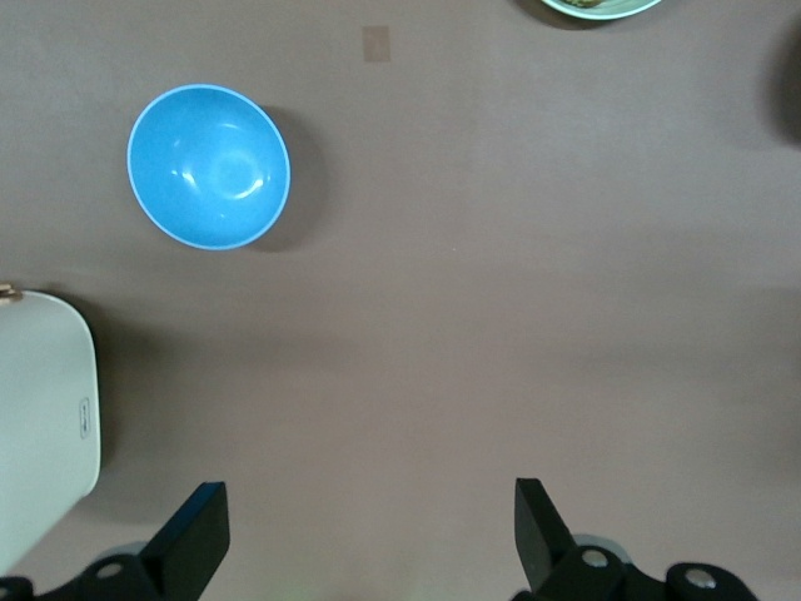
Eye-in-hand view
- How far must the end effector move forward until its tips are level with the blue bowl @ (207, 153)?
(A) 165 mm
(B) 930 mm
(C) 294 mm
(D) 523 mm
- C
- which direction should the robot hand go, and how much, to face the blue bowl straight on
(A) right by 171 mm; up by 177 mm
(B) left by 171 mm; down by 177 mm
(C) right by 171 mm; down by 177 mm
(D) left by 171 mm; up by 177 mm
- D
